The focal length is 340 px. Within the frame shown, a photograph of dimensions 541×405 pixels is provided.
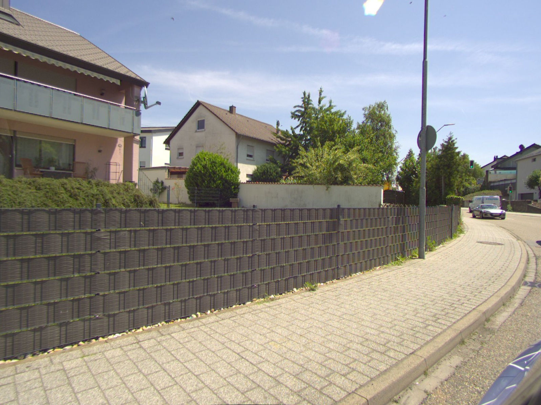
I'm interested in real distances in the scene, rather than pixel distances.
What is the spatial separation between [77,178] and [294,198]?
1167 centimetres

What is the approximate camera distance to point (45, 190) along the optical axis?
37.6ft

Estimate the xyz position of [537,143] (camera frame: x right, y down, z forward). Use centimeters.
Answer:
(5421, -1160, 7187)

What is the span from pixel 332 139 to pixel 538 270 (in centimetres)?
2138

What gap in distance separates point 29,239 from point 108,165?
15648mm

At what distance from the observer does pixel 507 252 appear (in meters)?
9.50

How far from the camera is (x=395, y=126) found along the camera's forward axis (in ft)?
116

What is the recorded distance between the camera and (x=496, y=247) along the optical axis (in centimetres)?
1047

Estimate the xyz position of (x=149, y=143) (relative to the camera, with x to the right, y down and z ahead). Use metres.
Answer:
(-15.46, -7.22, 41.99)

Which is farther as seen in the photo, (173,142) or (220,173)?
(173,142)

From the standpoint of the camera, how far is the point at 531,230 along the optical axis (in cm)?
1833

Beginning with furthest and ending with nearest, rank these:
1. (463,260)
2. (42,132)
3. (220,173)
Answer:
(220,173), (42,132), (463,260)

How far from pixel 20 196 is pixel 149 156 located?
32.5m

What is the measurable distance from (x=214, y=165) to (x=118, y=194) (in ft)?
29.9

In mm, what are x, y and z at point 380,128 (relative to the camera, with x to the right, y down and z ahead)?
(10948, -7181, 34324)

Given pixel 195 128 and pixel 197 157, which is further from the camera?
pixel 195 128

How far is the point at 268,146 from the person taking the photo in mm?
35680

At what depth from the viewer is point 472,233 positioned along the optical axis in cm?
1451

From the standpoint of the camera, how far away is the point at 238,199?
72.5 feet

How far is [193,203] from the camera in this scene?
22621 millimetres

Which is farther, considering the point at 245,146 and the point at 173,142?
the point at 173,142

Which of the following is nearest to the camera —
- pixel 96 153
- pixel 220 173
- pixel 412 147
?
pixel 96 153

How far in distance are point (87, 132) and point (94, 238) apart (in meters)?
15.2
